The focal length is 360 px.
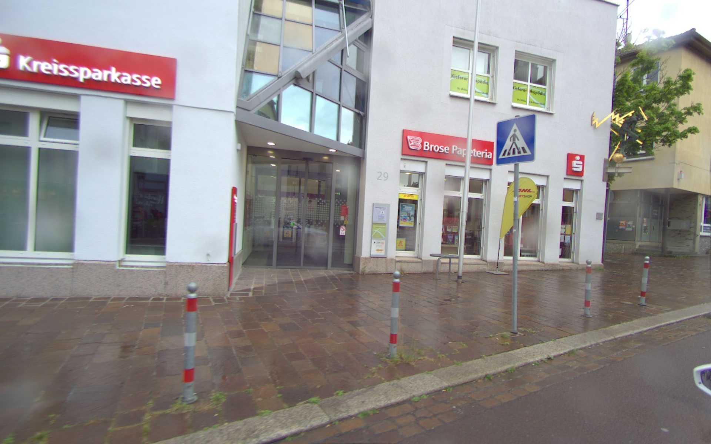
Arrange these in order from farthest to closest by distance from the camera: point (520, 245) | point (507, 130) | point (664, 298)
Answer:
point (520, 245)
point (664, 298)
point (507, 130)

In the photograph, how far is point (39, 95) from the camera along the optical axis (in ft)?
19.2

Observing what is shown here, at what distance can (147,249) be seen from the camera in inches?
251

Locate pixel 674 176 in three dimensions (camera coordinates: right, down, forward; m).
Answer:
(16.09, -2.35, 18.57)

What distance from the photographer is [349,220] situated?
1116 centimetres

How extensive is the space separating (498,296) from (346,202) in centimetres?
529

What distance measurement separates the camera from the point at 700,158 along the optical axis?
19915mm

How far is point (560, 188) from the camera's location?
13365 mm

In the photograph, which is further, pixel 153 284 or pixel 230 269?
pixel 230 269

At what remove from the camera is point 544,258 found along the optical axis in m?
11.5

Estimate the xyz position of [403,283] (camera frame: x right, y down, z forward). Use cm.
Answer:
(125, 159, 1021)

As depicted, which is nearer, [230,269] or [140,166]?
[140,166]

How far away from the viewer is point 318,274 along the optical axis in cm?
999

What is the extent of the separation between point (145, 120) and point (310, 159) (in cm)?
572

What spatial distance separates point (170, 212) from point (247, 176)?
473cm

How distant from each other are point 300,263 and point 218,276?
3662 mm

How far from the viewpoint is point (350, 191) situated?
11.1m

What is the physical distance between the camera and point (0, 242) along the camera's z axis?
6.07 m

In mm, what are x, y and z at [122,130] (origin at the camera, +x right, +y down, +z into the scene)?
(-3979, -1527, 6150)

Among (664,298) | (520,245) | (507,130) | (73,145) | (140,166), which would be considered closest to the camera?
(507,130)

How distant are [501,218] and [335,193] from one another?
190 inches

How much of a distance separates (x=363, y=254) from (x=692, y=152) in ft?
67.8
